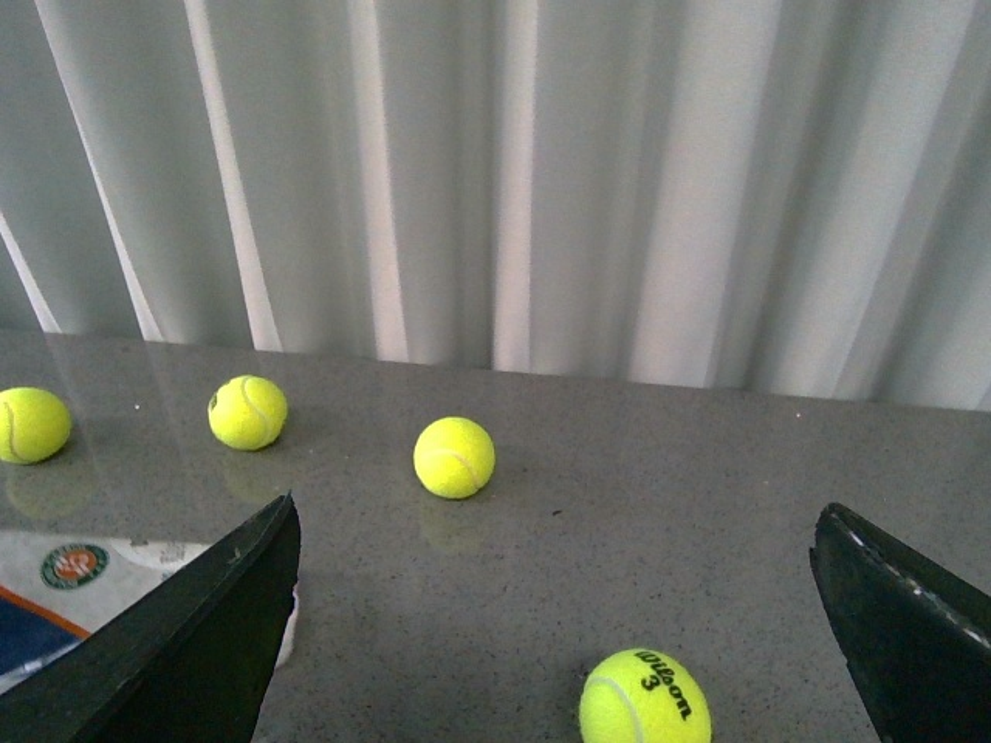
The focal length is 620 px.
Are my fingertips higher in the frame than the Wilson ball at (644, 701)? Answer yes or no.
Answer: Yes.
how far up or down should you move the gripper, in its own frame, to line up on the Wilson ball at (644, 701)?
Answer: In the gripper's frame, the vertical correction needed to align with the Wilson ball at (644, 701) is 218 mm down.
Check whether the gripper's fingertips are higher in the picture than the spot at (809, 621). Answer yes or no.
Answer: Yes.
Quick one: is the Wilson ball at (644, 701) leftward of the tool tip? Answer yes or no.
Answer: No.
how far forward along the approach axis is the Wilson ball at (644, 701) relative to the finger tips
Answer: Measured along the approach axis, the fingertips are short of the Wilson ball at (644, 701) by 105 mm.
